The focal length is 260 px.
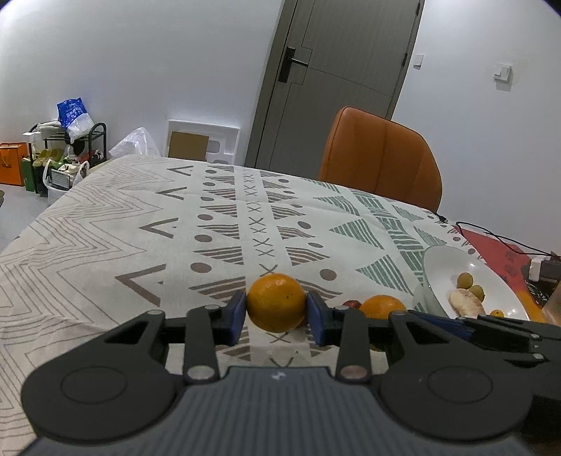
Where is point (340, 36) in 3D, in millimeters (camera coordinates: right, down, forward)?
(388, -1232, 1251)

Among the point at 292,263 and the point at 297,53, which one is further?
the point at 297,53

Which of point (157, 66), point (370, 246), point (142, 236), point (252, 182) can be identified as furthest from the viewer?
point (157, 66)

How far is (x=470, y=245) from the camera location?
0.41 m

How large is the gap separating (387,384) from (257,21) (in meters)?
1.72

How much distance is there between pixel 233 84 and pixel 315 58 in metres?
0.53

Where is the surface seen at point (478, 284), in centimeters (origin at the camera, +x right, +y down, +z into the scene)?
(29.9, 7.5, 30.1)

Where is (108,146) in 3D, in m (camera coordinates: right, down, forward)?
(-1.177, -0.609, 1.459)

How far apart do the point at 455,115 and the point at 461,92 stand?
139 millimetres

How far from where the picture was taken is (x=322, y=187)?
0.47m

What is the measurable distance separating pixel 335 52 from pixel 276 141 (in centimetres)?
71.7

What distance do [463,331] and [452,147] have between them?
1.27 m

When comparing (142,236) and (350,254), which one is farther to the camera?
(350,254)

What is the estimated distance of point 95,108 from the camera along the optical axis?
4.245 feet

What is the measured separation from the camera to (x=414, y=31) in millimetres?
1194

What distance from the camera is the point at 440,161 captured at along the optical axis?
3.709ft

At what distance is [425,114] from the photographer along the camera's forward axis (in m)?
1.23

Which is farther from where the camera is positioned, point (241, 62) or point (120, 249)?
point (241, 62)

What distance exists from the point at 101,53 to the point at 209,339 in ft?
6.38

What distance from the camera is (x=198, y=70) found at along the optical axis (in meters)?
1.30

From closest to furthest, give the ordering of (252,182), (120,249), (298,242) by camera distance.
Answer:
1. (120,249)
2. (298,242)
3. (252,182)

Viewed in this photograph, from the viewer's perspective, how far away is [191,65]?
4.198 feet

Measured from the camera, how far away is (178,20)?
109.0 centimetres
